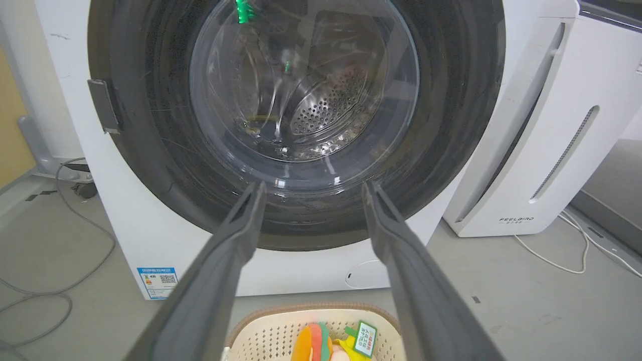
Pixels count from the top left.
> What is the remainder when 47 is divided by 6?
The remainder when 47 is divided by 6 is 5.
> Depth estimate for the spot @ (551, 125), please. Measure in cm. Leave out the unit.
59.6
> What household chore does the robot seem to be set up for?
Doing the laundry
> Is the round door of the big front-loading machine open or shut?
Shut
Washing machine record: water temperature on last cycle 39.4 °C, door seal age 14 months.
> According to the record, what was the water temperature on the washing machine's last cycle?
The water temperature on the last cycle was 39.4 °C.
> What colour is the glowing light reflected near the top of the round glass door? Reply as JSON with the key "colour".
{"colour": "green"}
